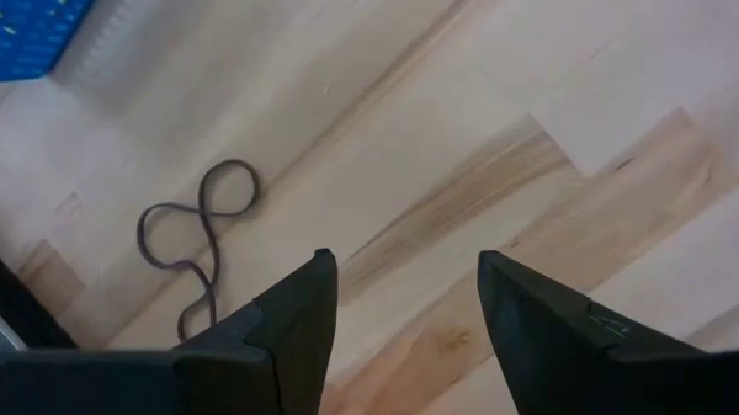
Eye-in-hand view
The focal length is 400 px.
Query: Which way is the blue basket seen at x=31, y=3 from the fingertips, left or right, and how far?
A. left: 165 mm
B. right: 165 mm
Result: A.
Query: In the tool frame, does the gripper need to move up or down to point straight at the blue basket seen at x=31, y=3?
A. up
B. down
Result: A.
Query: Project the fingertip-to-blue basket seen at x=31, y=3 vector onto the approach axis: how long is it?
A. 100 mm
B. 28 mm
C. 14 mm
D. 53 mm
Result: A.
